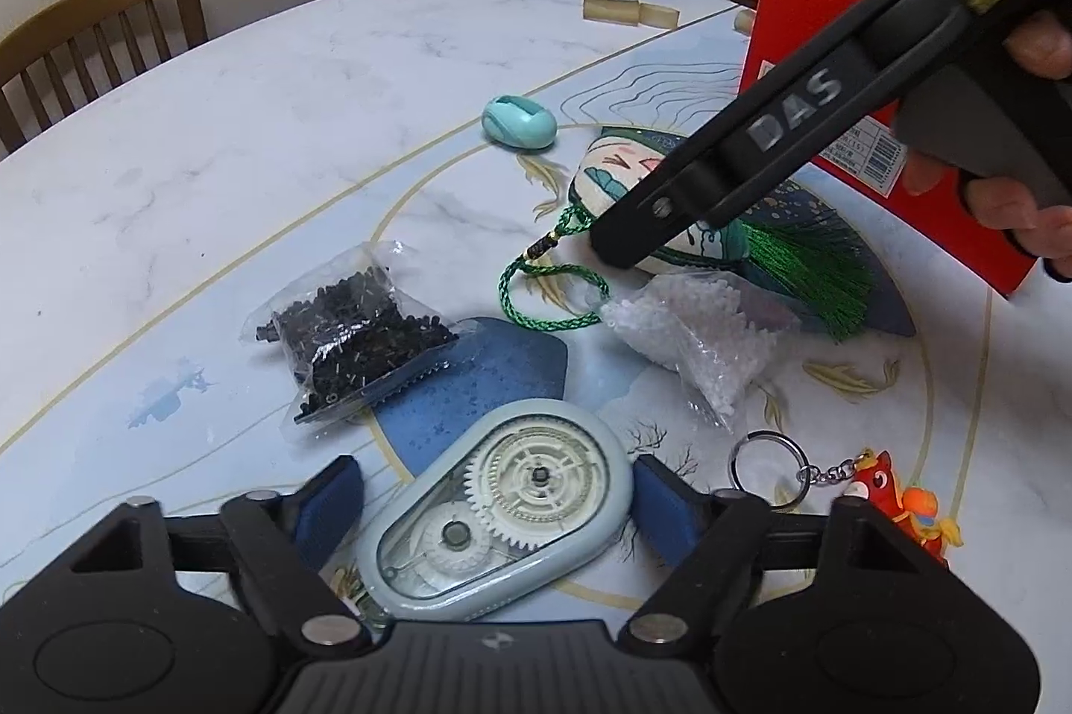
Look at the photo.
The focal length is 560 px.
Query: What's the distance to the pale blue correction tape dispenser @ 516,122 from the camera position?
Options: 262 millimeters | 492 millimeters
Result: 262 millimeters
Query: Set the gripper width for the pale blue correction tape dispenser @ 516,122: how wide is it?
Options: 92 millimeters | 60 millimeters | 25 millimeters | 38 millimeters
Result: 38 millimeters
